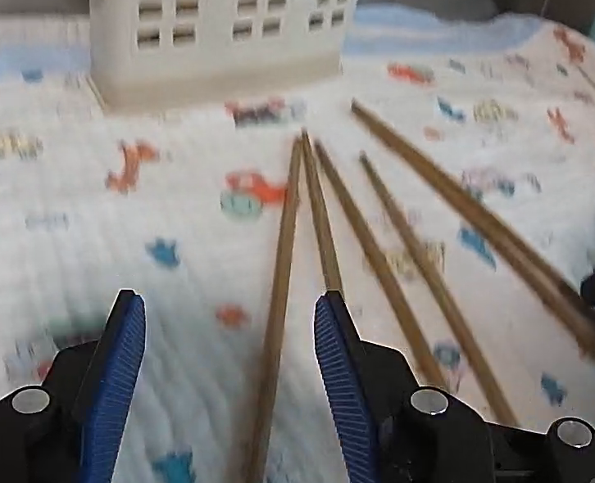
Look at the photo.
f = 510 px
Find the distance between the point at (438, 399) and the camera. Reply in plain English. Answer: The estimated depth of the point at (438, 399) from the camera is 3.2in.
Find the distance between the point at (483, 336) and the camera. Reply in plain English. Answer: The estimated depth of the point at (483, 336) from the camera is 9.7in.
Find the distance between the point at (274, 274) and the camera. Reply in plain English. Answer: The estimated depth of the point at (274, 274) from the camera is 9.6in.
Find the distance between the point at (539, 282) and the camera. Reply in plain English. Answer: The estimated depth of the point at (539, 282) from the camera is 11.0in.
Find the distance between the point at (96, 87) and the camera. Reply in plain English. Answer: The estimated depth of the point at (96, 87) from the camera is 12.3in.
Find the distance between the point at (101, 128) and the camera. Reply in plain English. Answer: The estimated depth of the point at (101, 128) from the camera is 11.2in.
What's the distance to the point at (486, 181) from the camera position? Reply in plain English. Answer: Measured from the camera, the point at (486, 181) is 13.3in away.
